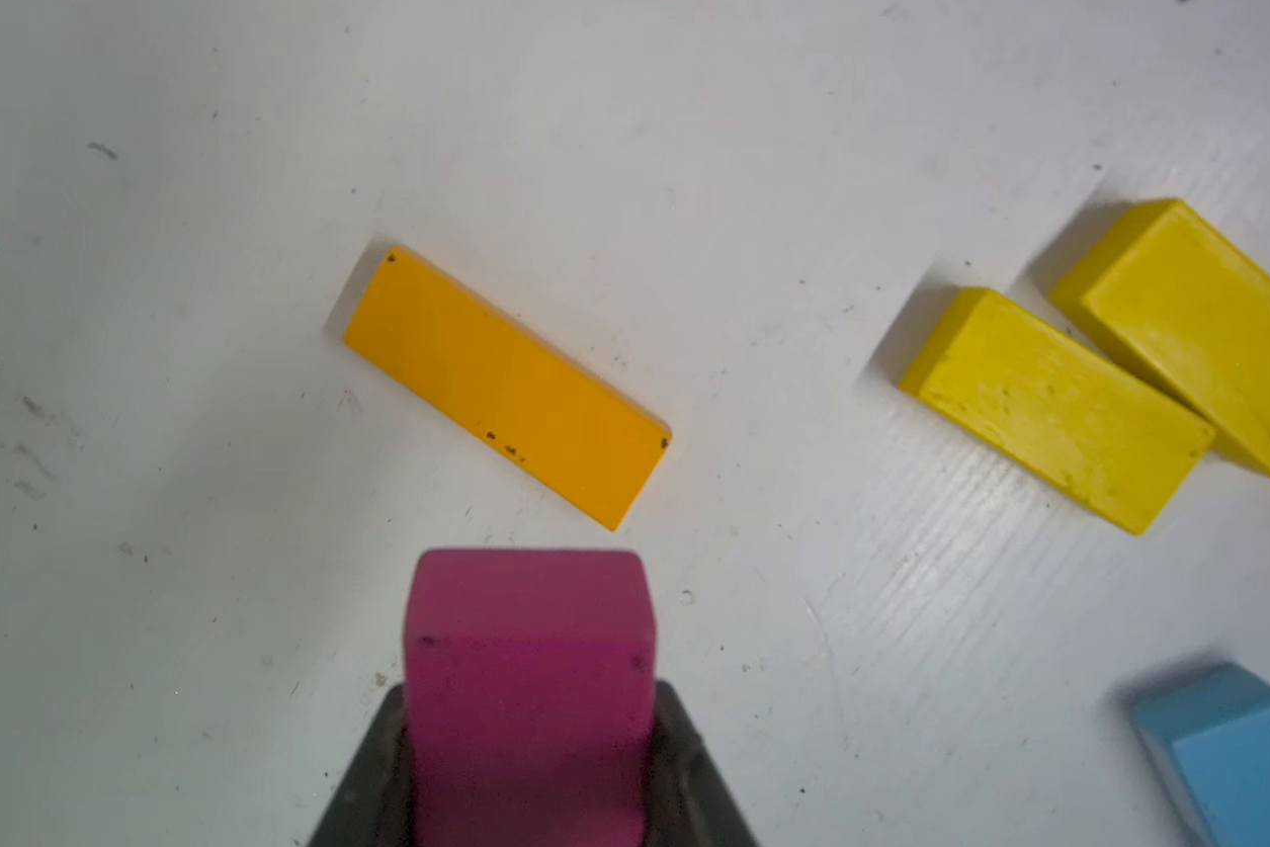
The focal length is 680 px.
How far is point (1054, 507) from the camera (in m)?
0.179
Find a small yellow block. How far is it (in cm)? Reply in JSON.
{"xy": [1170, 299], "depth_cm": 15.8}
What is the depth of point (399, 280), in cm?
18.5
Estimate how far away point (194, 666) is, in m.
0.222
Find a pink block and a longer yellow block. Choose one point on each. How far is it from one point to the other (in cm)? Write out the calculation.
Pink block: at (529, 627), depth ≈ 7.4 cm
Longer yellow block: at (536, 408), depth ≈ 18.1 cm
Difference across the image ≈ 1.1 cm
Depth difference = 18.1 - 7.4 = 10.7 cm
Distance = √(difference across the image² + depth difference²) = √(1.1² + 10.7²) = 10.8 cm
